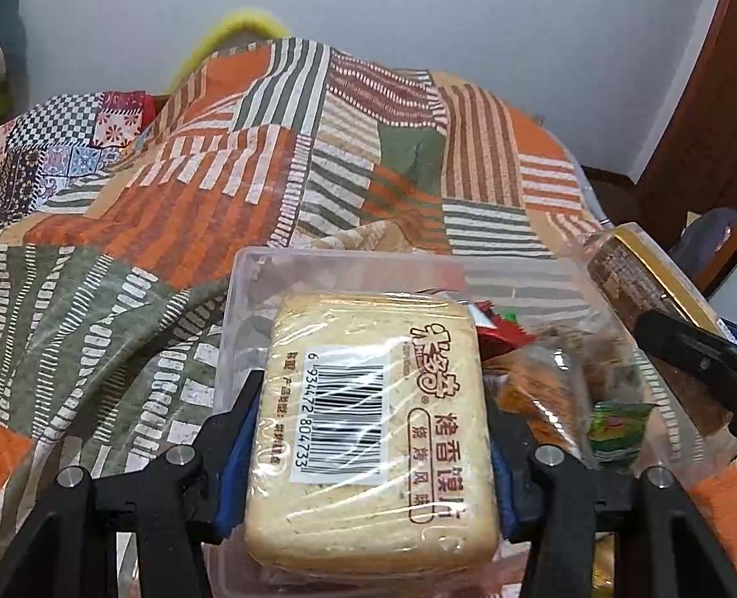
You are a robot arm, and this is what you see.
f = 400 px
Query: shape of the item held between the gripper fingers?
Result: Rounded rectangular block
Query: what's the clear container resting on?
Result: A patchwork-patterned bed cover
Query: Estimate how far from the lens the wrapped toast pack at 373,409 is. Report lengths in centimetres. A rough figure will do. Digits only.
Result: 9
Query: How far does the quilted bed at 109,313 lie from the point of view of this shot, in centimetres? A rough figure will do. Digits only.
Result: 18
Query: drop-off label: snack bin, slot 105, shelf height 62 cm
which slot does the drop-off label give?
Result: The label gives slot 105.
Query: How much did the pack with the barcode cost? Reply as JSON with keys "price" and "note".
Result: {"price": null, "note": "can't tell the price from the photo"}
